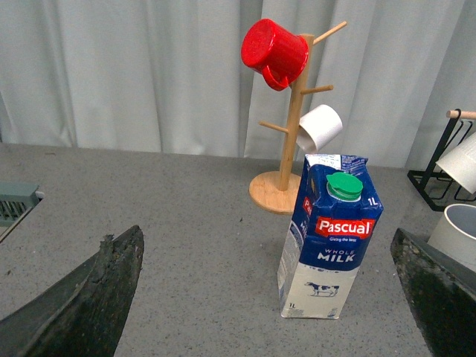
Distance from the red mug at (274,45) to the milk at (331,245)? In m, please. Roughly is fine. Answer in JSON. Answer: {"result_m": 0.26}
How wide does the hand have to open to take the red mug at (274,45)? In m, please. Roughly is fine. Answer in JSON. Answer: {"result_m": 0.09}
